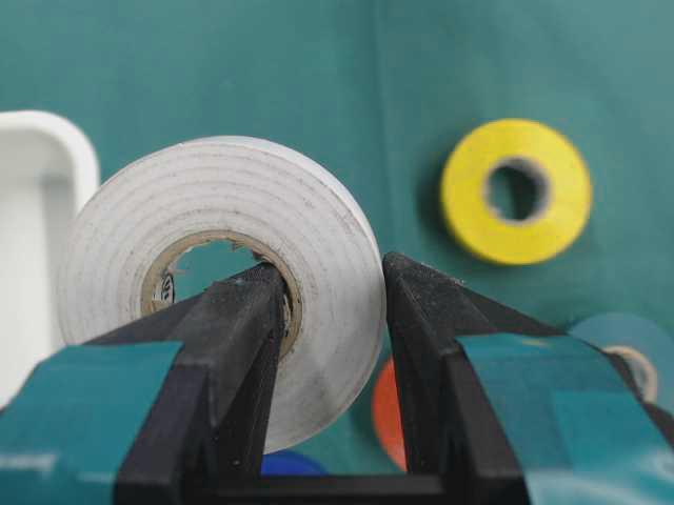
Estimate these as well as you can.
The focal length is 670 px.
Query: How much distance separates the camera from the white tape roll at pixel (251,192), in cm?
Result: roughly 13.9 cm
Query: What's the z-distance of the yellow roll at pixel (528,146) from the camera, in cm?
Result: roughly 34.6 cm
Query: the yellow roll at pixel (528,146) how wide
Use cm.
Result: roughly 7.8 cm
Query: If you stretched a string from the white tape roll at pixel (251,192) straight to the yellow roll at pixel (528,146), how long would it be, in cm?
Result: roughly 24.3 cm
